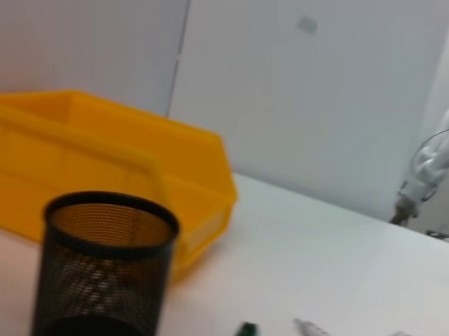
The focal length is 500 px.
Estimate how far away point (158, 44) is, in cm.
75.9
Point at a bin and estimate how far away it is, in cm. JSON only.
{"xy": [108, 163], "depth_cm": 41.1}
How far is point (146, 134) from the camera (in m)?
0.536
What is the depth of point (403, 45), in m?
0.754
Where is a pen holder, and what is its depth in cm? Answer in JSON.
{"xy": [103, 279], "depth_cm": 28.2}
